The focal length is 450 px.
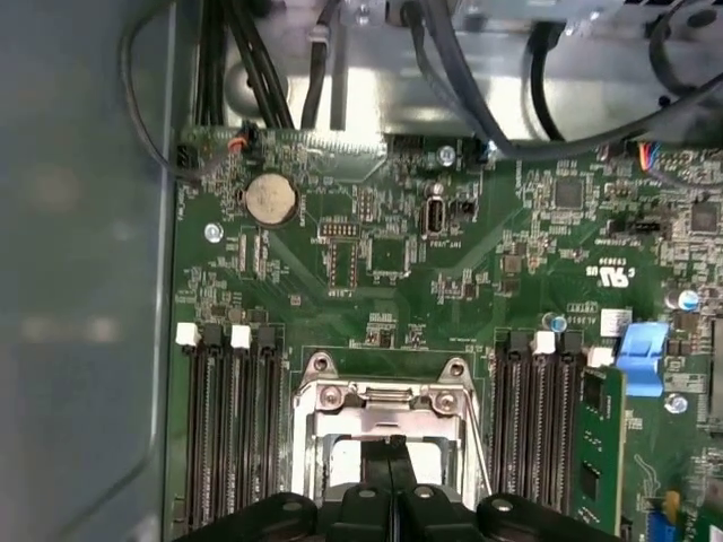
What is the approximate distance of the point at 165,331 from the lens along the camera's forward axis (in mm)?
182

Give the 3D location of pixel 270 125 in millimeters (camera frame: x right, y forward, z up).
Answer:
(-39, 194, 65)

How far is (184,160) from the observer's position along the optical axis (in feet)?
0.581

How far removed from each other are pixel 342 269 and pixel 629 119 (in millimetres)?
146

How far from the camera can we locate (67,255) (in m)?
0.123

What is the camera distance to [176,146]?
0.577 feet

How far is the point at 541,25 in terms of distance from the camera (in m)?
0.196

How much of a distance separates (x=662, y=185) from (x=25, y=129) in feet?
0.729

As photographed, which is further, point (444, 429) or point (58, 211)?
point (444, 429)

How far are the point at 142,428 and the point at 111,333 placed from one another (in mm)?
46

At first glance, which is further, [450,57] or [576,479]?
[576,479]

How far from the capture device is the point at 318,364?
18.5cm

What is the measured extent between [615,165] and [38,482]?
8.90 inches

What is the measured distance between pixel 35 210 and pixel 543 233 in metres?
0.174

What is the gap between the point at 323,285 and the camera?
18.5cm

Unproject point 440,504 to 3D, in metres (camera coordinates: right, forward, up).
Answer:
(0.019, 0.103, -0.053)

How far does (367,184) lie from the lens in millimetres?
186

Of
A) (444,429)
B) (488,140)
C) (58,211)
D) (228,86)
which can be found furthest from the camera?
(228,86)

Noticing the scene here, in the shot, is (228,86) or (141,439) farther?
(228,86)

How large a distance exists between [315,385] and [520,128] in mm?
143

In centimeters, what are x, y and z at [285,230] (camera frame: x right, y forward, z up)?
(-3.0, 18.5, 1.8)

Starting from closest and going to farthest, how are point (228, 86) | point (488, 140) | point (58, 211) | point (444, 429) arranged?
point (58, 211), point (488, 140), point (444, 429), point (228, 86)

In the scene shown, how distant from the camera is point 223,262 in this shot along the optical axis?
18.5 centimetres
